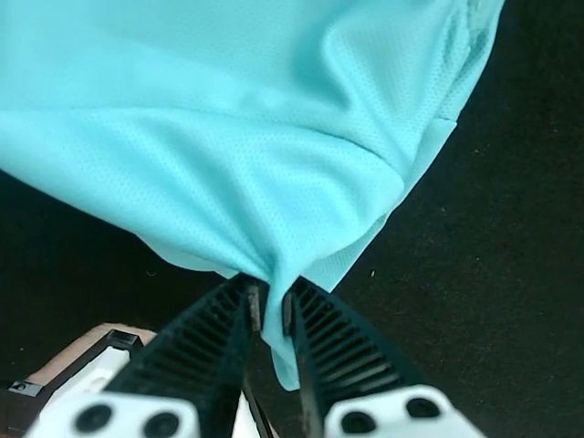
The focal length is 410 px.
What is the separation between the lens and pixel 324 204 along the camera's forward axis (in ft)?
0.45

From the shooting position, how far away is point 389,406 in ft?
0.25

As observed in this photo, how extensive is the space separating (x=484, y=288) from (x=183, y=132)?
14.6 cm

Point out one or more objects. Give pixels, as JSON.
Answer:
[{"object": "turquoise shirt", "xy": [238, 137]}]

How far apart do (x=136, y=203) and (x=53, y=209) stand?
70mm

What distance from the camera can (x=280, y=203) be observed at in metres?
0.13

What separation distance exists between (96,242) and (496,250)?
17.5 centimetres

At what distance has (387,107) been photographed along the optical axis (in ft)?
0.45

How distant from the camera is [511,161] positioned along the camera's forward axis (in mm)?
164

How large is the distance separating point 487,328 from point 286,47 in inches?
6.10

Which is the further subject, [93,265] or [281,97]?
[93,265]

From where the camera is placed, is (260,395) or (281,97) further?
(260,395)

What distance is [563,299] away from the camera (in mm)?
188

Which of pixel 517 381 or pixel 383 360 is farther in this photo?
pixel 517 381

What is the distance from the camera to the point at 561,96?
0.15 meters

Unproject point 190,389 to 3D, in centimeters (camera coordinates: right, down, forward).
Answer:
(-2.0, 3.6, 8.4)

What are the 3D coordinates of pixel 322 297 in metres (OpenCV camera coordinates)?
(0.010, 0.023, 0.115)

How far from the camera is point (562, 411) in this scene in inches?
8.48
